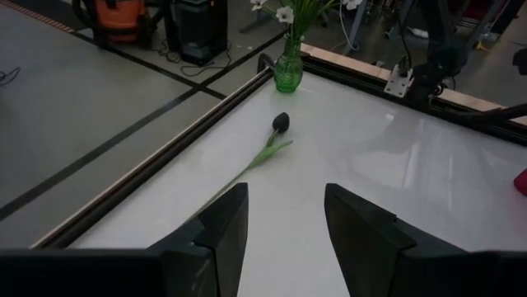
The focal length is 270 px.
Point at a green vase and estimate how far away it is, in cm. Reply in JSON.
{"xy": [288, 70], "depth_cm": 64.1}
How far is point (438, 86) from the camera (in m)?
0.645
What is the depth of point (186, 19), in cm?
226.2
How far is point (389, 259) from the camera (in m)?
0.062
